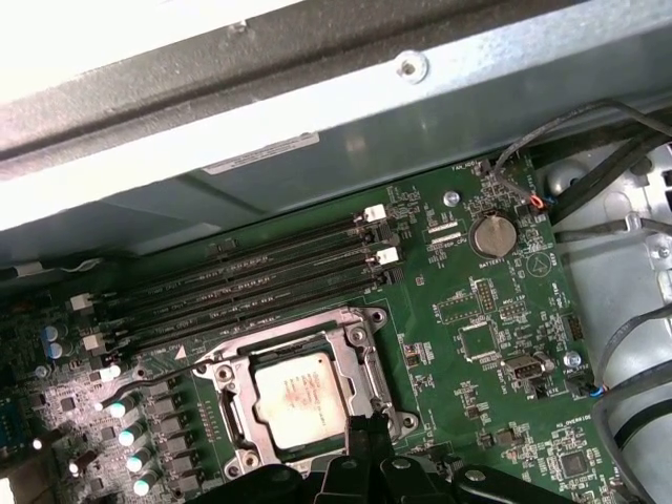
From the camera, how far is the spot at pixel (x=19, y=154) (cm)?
approximately 6.2 cm
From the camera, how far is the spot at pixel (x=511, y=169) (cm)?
approximately 20.5 cm
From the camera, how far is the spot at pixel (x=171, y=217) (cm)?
approximately 16.0 cm
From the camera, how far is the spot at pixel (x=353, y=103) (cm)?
approximately 6.1 cm
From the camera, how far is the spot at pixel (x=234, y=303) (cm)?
approximately 21.1 cm
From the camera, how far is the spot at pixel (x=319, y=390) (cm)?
approximately 20.3 cm
